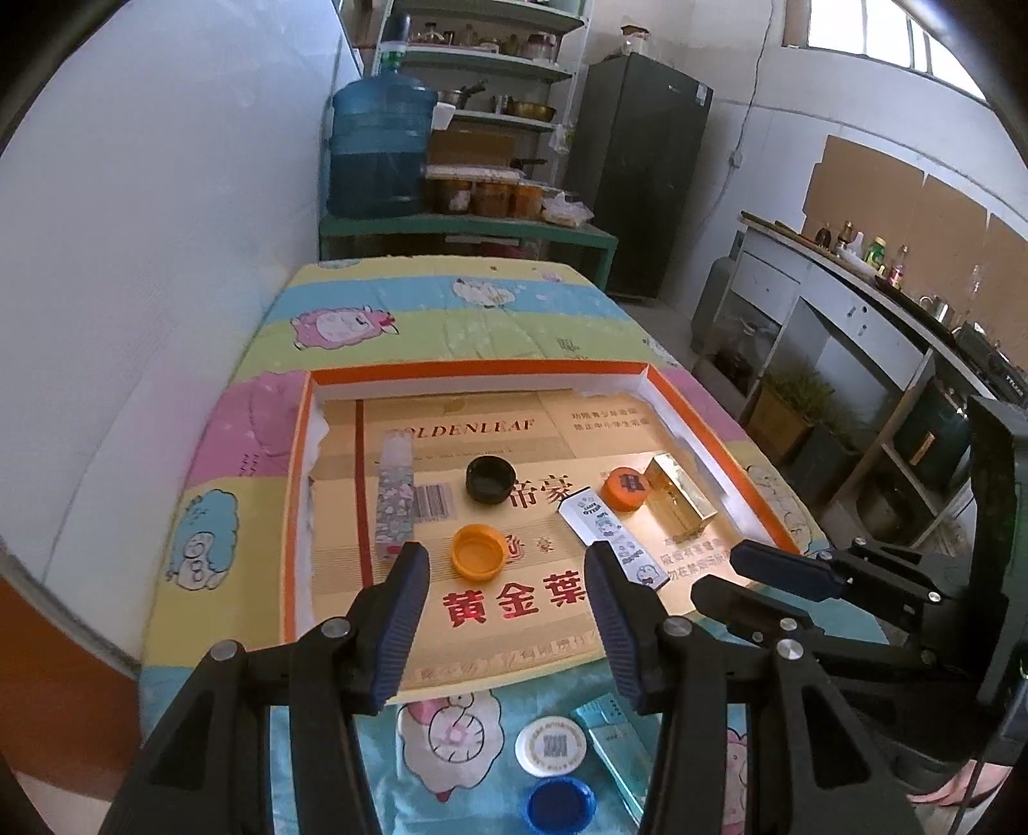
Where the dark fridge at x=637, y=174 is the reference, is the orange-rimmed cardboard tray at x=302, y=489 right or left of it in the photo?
Left

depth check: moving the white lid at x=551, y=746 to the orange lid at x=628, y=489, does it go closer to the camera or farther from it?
Farther

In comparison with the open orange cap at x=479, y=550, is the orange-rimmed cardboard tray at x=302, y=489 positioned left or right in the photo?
Left

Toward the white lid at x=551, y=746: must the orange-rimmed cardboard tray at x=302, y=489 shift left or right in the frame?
Right

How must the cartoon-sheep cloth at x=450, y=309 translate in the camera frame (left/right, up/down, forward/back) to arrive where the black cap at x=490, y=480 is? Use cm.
Right 5.9 cm, then down 18.8 cm, then back 21.0 cm

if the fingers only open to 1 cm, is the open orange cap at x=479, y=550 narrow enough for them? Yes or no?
No

